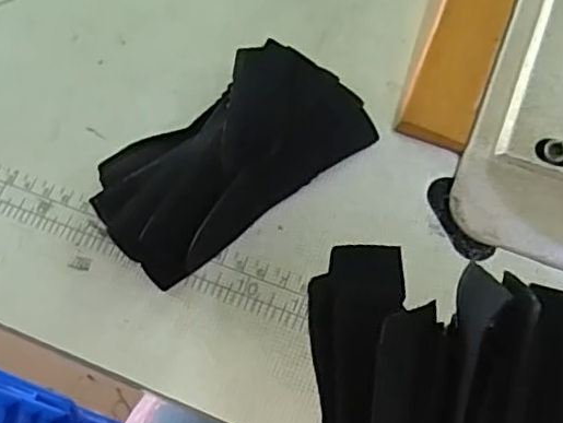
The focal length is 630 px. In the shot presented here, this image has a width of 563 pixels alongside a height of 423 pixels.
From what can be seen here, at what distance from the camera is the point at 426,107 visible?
11.91 inches

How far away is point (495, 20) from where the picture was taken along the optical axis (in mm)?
312

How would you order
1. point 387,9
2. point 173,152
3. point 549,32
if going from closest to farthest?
point 173,152 < point 549,32 < point 387,9

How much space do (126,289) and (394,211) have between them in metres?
0.126

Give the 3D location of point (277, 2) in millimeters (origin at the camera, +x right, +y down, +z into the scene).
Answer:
(-2, -110, 336)

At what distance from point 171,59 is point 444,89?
136 millimetres

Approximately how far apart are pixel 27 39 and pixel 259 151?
0.151 meters

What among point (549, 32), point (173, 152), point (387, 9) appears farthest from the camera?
point (387, 9)

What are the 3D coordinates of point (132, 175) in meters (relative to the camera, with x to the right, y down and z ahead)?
(-0.065, -0.016, 0.271)

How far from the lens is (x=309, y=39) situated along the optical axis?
0.327 meters

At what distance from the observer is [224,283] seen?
0.915 feet

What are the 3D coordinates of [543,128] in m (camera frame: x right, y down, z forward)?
(0.116, -0.037, 0.288)

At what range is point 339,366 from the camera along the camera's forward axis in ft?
0.557

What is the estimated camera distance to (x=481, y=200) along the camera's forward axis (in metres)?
0.290

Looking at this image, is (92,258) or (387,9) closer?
(92,258)

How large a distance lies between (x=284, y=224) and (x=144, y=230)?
6.6 cm

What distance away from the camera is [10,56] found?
32.4 cm

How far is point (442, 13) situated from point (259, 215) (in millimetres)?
136

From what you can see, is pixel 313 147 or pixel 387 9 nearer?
pixel 313 147

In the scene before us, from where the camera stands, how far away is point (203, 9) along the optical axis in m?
0.334

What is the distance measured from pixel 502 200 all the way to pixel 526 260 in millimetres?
28

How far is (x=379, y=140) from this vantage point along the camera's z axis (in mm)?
305

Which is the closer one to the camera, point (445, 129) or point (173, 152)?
point (173, 152)
